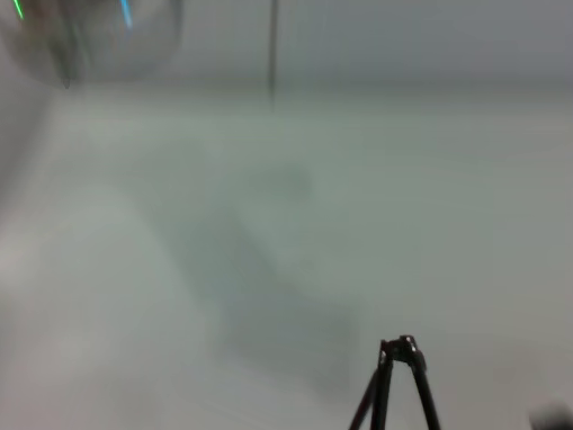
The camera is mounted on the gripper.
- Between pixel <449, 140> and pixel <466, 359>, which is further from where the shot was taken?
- Pixel <449, 140>
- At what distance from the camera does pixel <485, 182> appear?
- 0.570 m
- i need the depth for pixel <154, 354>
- 0.405 m
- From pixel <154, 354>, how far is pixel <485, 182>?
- 0.314 m
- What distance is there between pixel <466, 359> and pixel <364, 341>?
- 0.062 m
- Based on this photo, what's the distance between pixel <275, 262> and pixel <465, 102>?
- 0.319 m
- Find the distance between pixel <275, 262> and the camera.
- 0.474 m
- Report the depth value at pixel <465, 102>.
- 0.686 m
